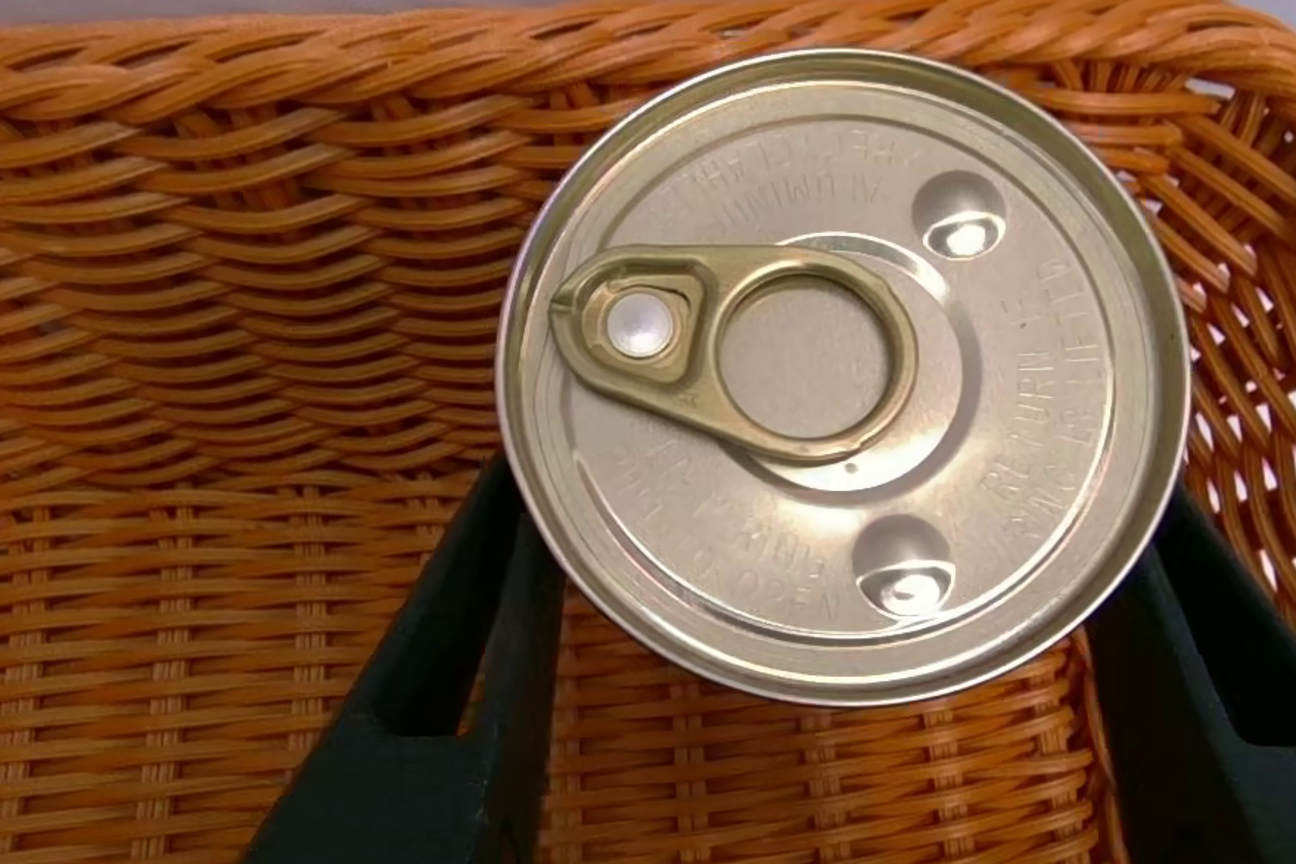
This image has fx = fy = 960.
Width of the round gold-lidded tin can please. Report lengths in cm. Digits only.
7.1
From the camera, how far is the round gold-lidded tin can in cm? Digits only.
9.7
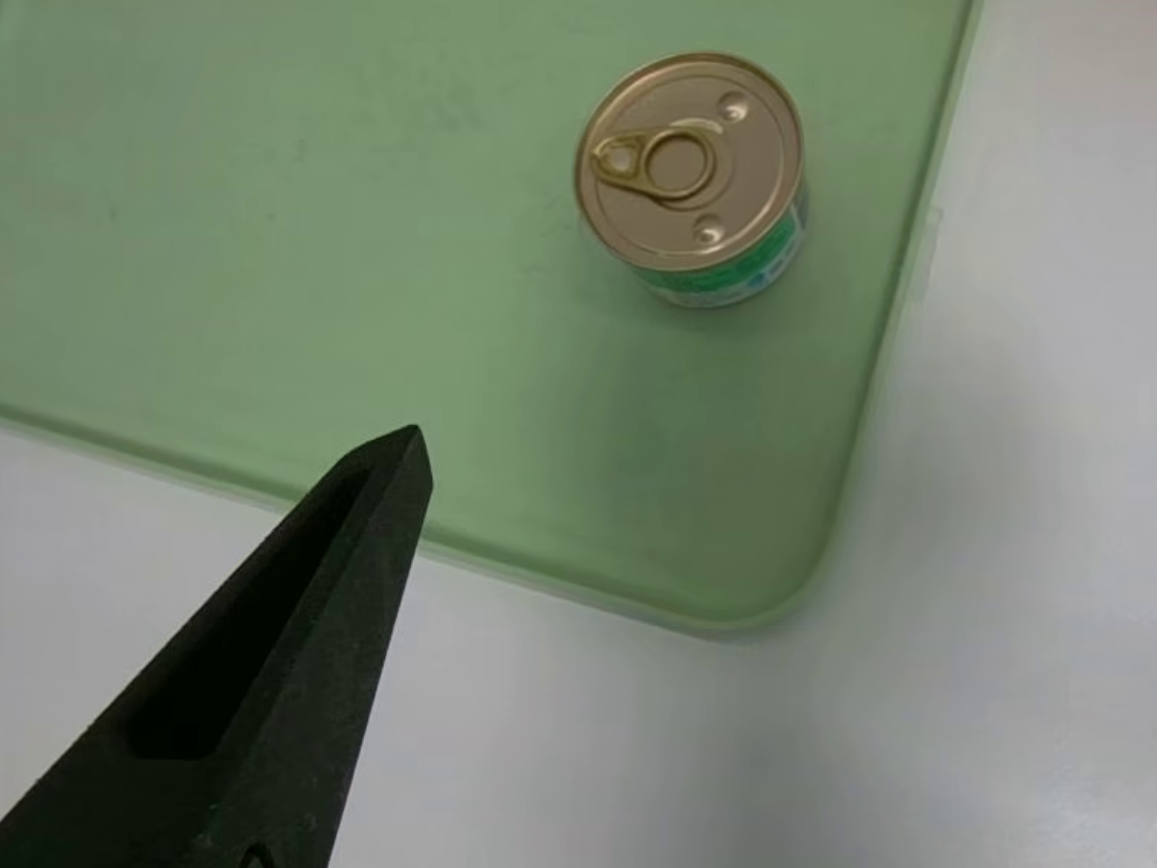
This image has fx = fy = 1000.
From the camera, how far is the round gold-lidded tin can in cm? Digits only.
28.0
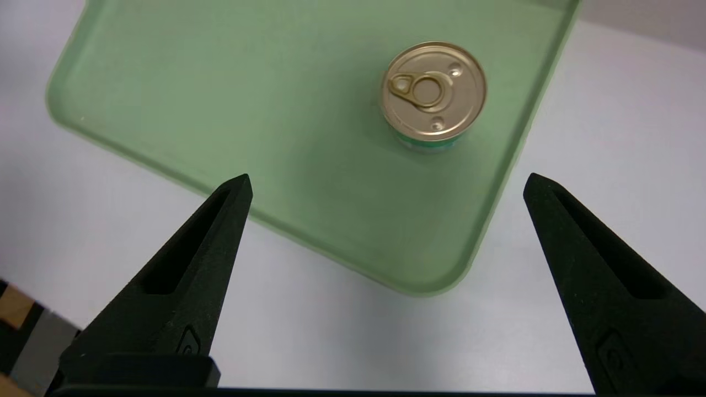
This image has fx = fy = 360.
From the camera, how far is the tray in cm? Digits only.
29.3
